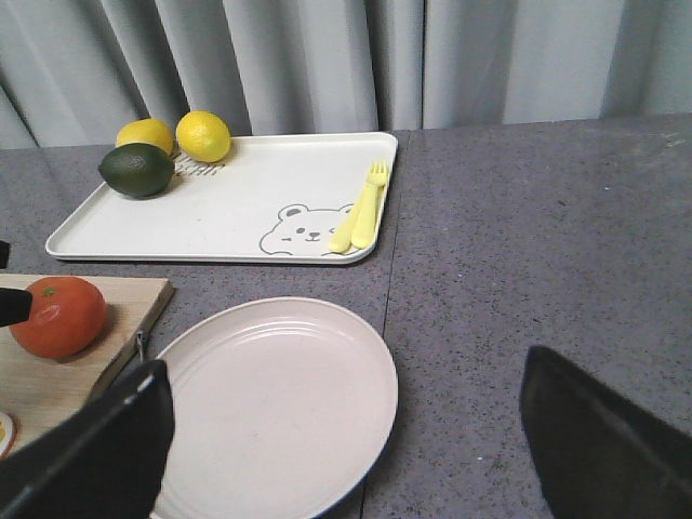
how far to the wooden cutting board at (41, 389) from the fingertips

15.9 inches

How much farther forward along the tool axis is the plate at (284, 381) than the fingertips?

10.1 inches

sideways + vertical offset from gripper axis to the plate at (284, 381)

Left 2.0 inches, down 6.9 inches

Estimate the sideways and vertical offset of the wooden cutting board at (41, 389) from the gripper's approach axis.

Left 9.6 inches, down 7.3 inches

